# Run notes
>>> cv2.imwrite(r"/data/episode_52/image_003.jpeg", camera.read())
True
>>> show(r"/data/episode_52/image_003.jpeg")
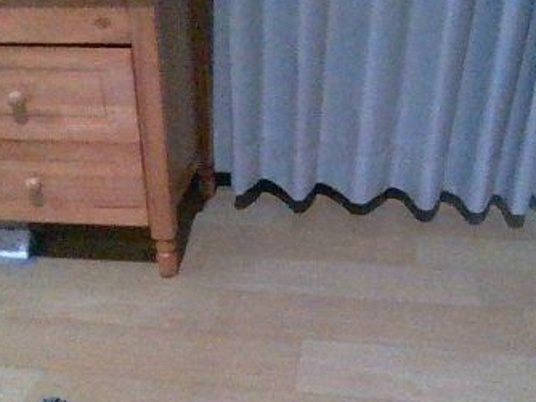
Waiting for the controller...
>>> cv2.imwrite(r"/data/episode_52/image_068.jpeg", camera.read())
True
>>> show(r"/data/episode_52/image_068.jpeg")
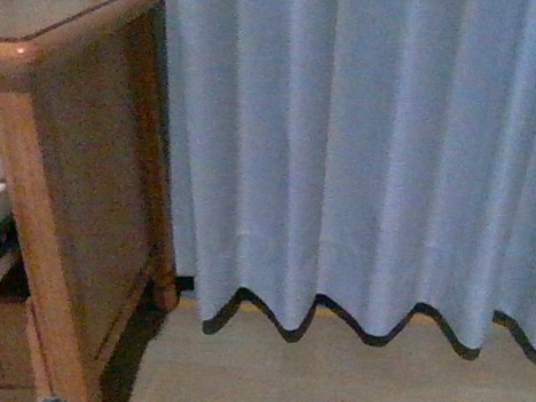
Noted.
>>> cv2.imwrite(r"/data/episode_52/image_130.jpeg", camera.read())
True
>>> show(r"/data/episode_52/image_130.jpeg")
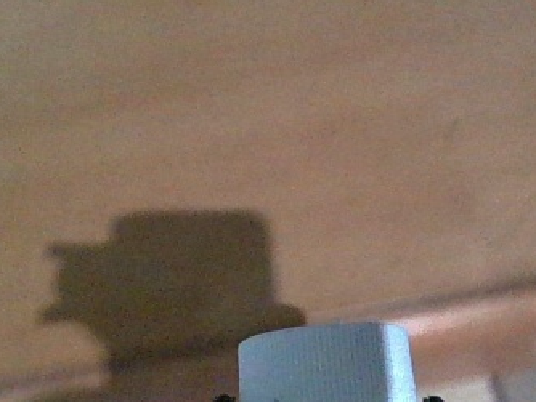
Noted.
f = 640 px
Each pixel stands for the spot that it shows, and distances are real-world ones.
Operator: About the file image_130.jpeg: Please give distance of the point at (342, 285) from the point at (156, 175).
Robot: Estimated: 0.08 meters.
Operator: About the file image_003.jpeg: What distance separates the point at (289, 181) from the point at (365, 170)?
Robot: Looks like 0.16 meters.
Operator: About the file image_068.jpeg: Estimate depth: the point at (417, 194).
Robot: About 0.86 meters.
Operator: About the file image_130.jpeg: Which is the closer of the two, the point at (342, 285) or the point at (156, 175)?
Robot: Looks like the point at (342, 285).
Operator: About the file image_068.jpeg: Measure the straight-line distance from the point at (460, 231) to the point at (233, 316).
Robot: Somewhere around 0.38 meters.
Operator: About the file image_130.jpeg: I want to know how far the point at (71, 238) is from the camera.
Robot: Roughly 0.21 meters from the viewpoint.
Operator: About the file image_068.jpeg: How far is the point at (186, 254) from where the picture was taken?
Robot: About 0.99 meters from the camera.
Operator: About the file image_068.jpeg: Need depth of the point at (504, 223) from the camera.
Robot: 0.84 meters.
